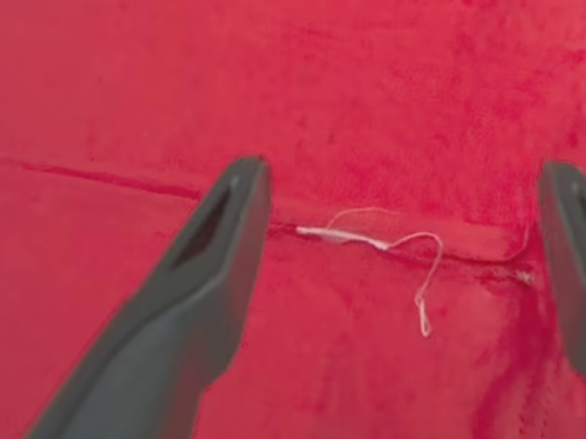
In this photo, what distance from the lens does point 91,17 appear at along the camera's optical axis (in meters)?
0.26

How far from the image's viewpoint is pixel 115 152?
0.23m

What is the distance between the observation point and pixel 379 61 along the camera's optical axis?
21.2cm

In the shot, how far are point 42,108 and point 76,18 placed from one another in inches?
1.52

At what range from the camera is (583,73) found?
0.19m

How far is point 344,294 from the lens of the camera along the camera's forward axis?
189mm

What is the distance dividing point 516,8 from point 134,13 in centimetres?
13.9

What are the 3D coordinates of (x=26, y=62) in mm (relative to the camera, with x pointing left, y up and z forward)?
(99, 59, 260)

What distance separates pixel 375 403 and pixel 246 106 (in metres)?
0.10

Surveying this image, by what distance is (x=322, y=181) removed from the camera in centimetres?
20.3

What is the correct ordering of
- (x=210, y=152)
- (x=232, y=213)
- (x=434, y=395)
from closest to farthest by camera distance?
(x=232, y=213)
(x=434, y=395)
(x=210, y=152)

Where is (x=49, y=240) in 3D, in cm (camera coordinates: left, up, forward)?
(7.6, -0.6, 22.8)

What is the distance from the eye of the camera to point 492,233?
180mm

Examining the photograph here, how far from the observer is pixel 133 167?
0.743ft

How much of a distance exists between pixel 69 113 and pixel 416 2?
0.13 meters

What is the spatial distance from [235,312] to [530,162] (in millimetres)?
123

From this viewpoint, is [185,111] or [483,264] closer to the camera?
[483,264]

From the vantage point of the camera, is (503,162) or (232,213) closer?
(232,213)

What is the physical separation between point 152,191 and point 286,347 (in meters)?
0.07

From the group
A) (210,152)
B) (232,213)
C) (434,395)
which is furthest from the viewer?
(210,152)

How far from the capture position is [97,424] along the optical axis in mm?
69

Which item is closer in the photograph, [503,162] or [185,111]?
[503,162]

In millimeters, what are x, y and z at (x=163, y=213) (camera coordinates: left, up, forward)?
(39, 3, 216)
